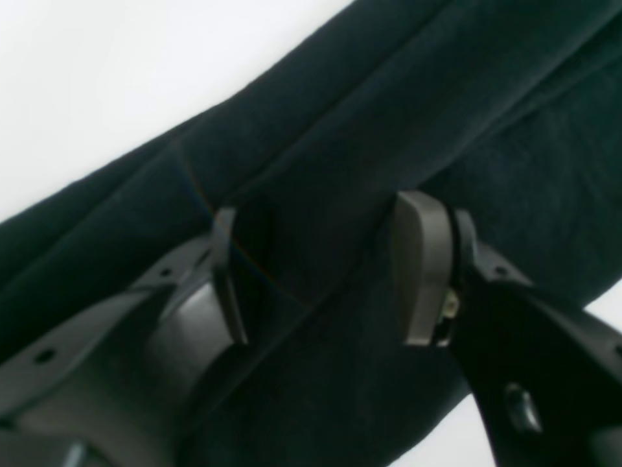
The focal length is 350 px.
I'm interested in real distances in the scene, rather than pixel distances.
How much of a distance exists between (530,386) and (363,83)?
0.093 metres

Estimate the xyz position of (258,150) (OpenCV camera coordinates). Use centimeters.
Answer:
(-1.6, -2.6, 11.1)

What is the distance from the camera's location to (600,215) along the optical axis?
0.129 meters

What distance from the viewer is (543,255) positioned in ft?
0.421

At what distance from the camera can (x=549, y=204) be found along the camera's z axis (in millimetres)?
126

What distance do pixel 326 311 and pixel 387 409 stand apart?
4.4 centimetres

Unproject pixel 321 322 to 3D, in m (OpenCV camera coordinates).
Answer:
(0.004, 0.031, 0.121)

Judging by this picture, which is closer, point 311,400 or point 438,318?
point 438,318

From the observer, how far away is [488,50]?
0.364 ft

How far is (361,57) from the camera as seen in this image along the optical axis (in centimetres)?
10.9

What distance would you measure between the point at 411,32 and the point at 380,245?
0.225 ft

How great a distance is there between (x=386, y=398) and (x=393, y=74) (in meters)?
0.111

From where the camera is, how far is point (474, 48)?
4.34 inches

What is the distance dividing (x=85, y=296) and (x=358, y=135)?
0.096m

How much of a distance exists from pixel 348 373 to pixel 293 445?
3.3 cm

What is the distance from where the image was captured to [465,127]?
0.114 m

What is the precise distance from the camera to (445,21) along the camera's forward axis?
11.0 cm

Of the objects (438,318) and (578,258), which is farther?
(578,258)

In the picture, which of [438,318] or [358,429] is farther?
[358,429]

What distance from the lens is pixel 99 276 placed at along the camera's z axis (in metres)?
0.111

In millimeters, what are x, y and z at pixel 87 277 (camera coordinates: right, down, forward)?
(-66, 13, 110)
